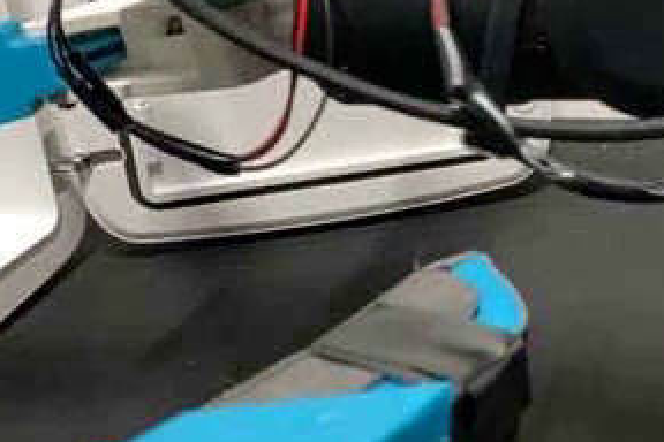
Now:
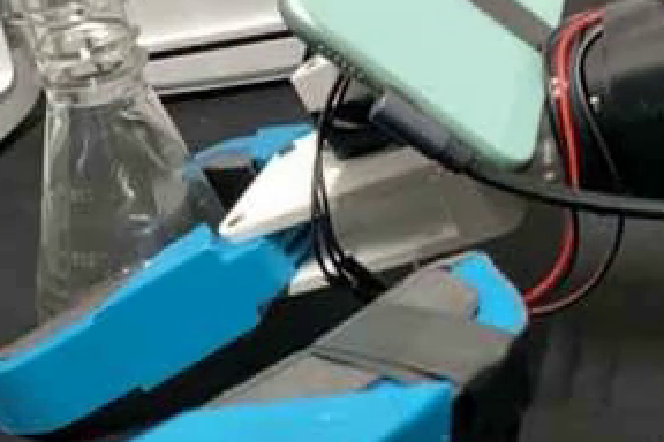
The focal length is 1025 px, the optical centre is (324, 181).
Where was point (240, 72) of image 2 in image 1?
[285, 217]
